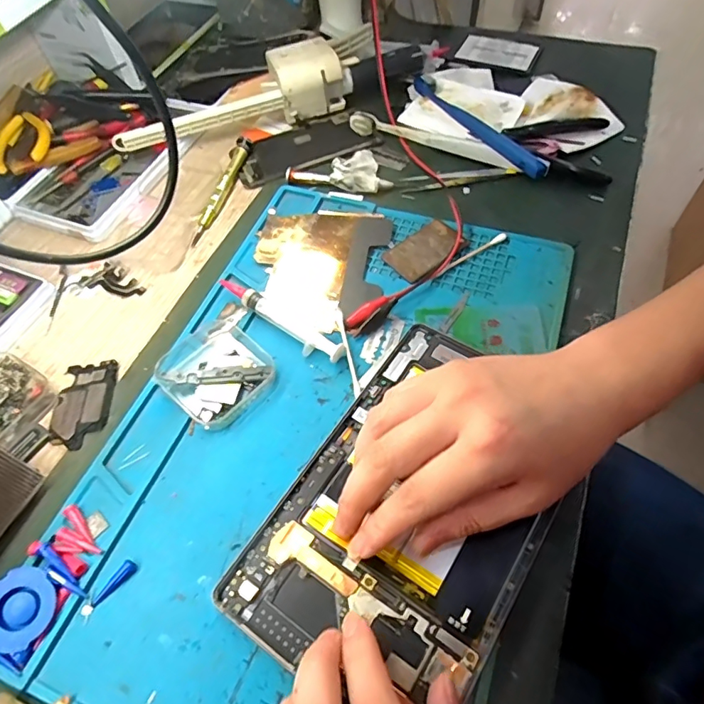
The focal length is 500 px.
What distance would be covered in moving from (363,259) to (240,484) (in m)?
0.190

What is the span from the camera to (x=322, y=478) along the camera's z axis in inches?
11.32

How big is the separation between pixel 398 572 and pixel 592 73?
1.883ft

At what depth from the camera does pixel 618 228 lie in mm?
383

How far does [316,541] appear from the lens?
0.269 meters

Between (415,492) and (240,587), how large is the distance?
0.360ft

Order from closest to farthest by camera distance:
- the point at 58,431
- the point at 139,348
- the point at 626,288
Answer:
the point at 58,431
the point at 139,348
the point at 626,288

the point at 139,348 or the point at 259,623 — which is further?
the point at 139,348

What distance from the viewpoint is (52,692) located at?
243 mm

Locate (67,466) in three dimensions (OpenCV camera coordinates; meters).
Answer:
(-0.178, 0.072, 0.311)

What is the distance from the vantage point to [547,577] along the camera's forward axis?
0.258 m

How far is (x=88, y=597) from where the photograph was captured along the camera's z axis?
262mm

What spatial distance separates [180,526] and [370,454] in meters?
0.127

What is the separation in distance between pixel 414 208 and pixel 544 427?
0.255m

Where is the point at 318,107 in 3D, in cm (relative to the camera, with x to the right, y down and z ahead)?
(-3.3, -23.8, 48.2)

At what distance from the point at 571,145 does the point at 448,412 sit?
1.095 ft

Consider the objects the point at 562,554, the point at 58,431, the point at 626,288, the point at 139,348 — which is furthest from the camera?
the point at 626,288

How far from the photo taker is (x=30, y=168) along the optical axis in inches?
17.56

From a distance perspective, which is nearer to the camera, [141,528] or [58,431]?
[141,528]

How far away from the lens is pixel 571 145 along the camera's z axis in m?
0.440

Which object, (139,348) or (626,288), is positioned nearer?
(139,348)

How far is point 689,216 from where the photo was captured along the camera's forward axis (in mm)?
1065

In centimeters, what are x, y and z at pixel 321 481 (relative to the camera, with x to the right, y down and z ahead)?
(-1.7, 7.5, 28.7)
